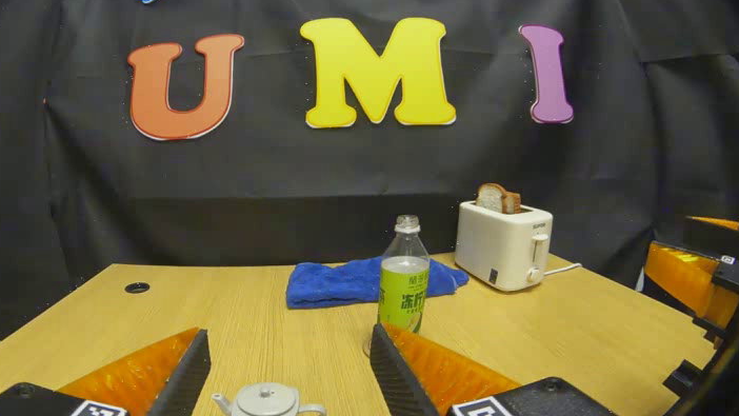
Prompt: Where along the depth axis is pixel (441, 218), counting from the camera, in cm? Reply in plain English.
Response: From the viewpoint of this photo, pixel (441, 218) is 76.0 centimeters away.

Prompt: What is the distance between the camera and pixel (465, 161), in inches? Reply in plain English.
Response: Along the camera's viewing axis, pixel (465, 161) is 29.2 inches out.

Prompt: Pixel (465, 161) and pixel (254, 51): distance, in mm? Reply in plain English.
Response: distance from pixel (465, 161) to pixel (254, 51) is roughly 566 millimeters

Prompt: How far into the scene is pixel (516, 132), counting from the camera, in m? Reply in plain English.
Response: In camera coordinates, pixel (516, 132) has a depth of 0.744 meters.

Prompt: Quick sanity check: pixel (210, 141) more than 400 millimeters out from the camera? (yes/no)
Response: yes

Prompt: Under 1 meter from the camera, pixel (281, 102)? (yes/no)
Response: yes

